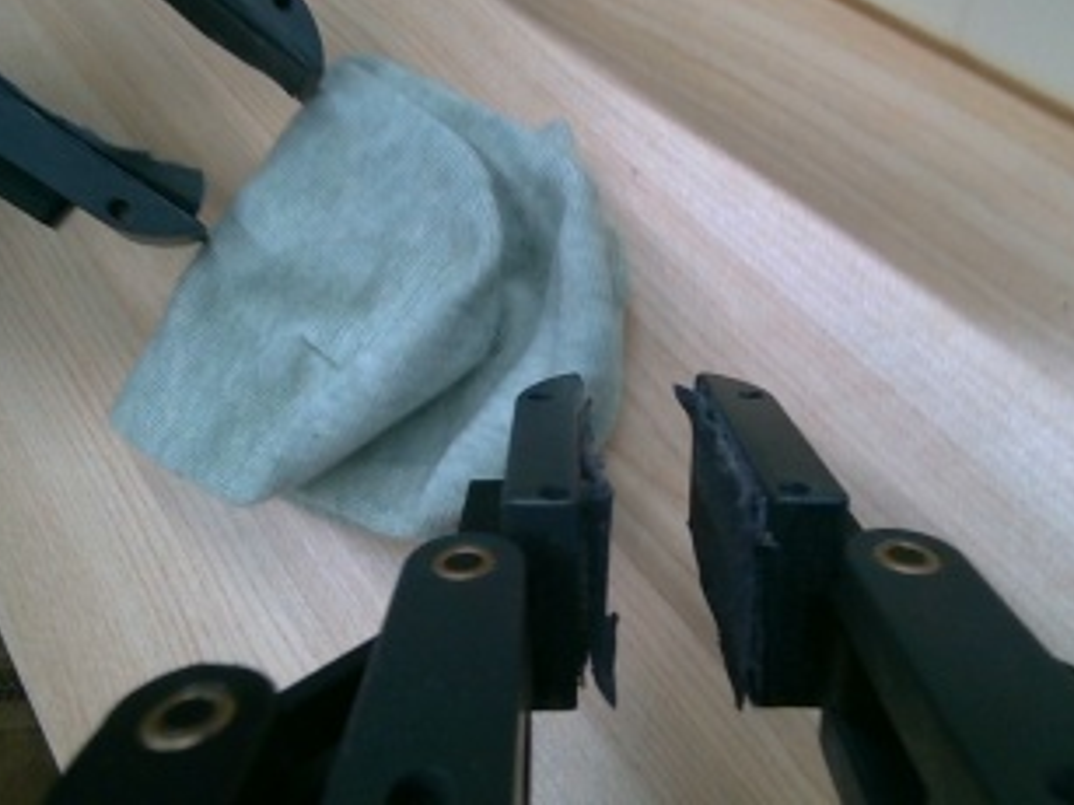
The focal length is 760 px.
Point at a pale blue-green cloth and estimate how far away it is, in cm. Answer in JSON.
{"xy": [400, 288], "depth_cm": 12.4}
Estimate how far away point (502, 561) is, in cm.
6.4
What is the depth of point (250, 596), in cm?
14.4
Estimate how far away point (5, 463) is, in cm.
16.9
